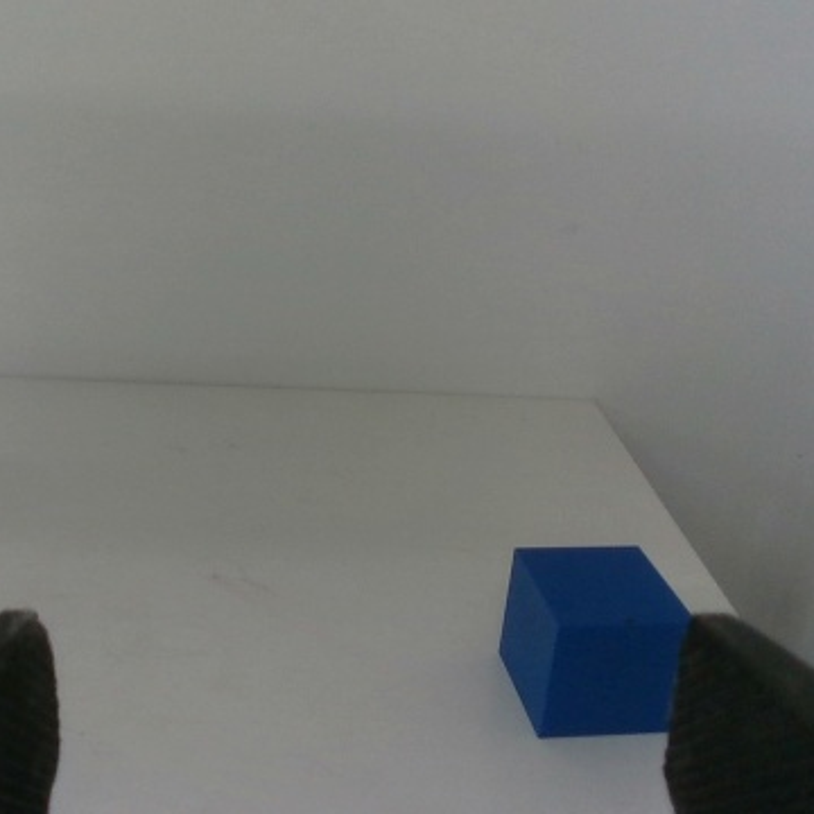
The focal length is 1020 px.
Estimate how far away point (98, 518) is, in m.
0.506
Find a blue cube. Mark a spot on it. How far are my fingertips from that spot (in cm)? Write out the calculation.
Where the fingertips would meet: pixel (374, 677), depth ~ 11.9 cm
Blue cube: pixel (595, 620), depth ~ 35.6 cm
Ahead = object depth - fingertip depth = 35.6 - 11.9 = 23.7 cm
Right of the fingertips ~ 9.0 cm
Down from the fingertips ~ 4.3 cm
Distance = sqrt(ahead**2 + right**2 + down**2) = sqrt(23.7**2 + 9.0**2 + 4.3**2) = 25.7 cm
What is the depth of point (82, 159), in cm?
61.1
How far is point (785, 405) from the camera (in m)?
0.680
